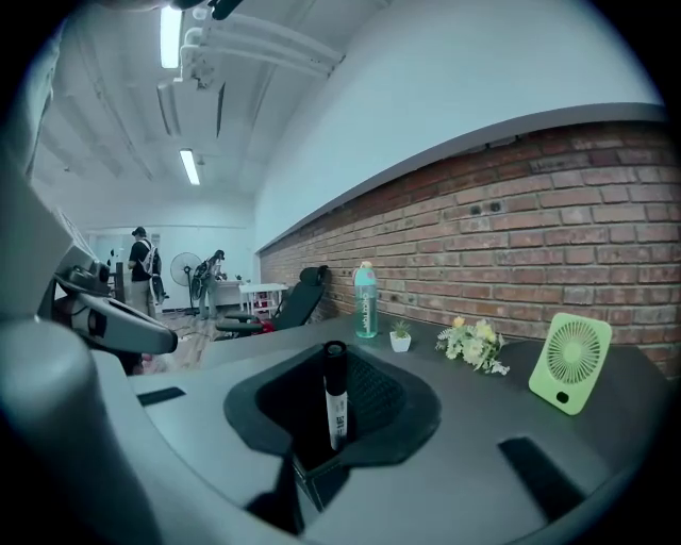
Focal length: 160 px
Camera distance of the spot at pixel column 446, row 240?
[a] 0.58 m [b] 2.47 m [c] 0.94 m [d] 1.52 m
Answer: [a] 0.58 m
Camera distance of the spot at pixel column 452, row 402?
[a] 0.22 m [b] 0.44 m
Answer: [a] 0.22 m
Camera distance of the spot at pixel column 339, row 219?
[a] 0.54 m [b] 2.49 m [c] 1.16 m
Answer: [c] 1.16 m
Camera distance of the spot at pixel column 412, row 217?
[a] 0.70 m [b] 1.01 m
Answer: [a] 0.70 m
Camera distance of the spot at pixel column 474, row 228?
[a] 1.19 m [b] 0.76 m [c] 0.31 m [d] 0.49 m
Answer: [d] 0.49 m
